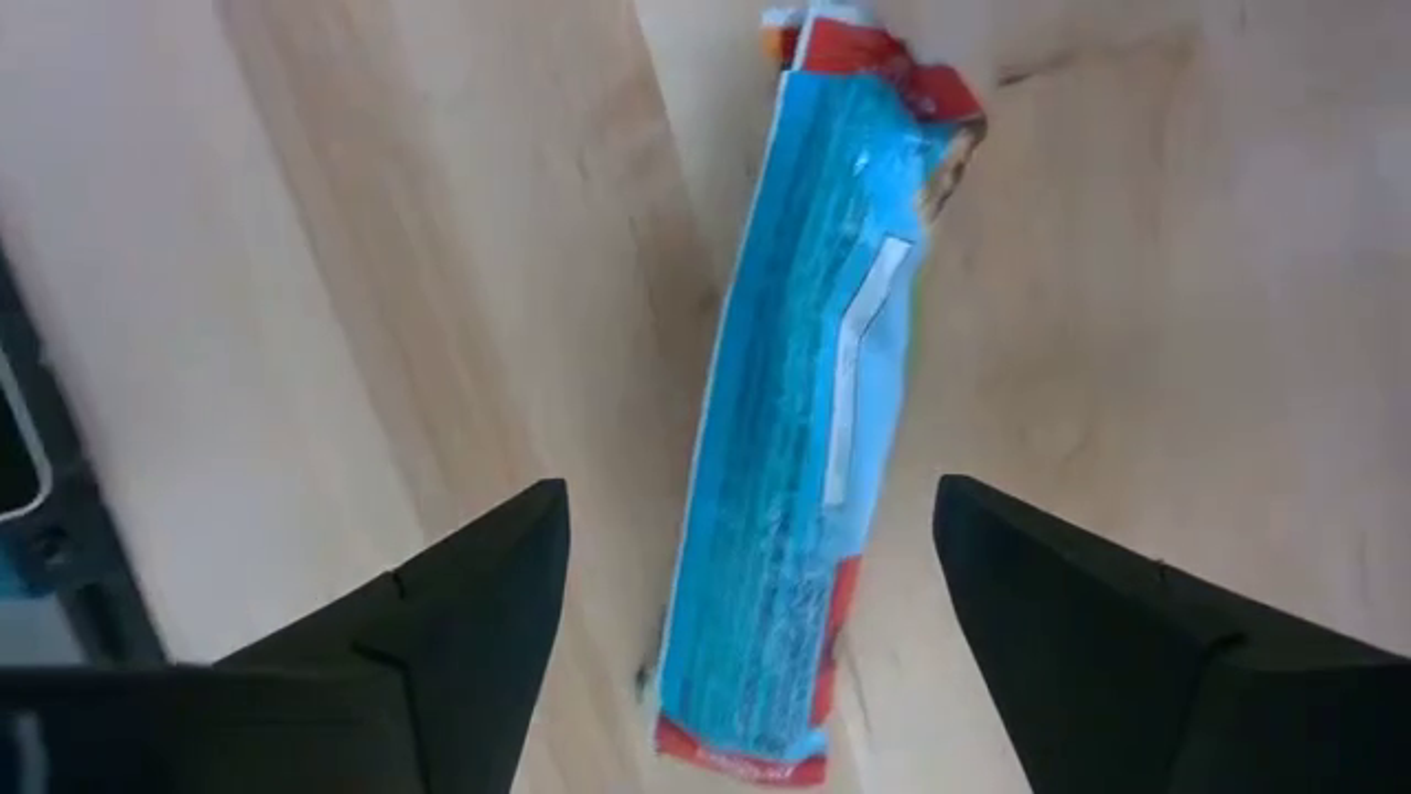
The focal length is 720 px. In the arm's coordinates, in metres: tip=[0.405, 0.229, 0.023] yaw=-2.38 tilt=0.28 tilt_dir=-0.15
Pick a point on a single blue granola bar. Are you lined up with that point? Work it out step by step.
Single blue granola bar: at (805, 398)
Going straight down, the gripper lands at: (776, 499)
Offset right in the picture ≈ 0.005 m
Offset up in the picture ≈ 0.016 m
Picture right, in the arm's axes = (cos(yaw), sin(yaw)) = (cos(-2.38), sin(-2.38)) = (-0.724, -0.690)
Picture up, in the arm's axes = (-sin(yaw), cos(yaw)) = (0.690, -0.724)
Move = offset right × picture right + offset up × picture up = 0.005 × (-0.724, -0.690) + 0.016 × (0.690, -0.724) = (0.007, -0.015) m
Goal = tip + move = (0.405, 0.229) + (0.007, -0.015) = (0.412, 0.214) m
Length of the move = √(0.007² + (-0.015)²) = 0.017 m
Lined up (within 0.02 m)? 0.017 < 0.02, so yes
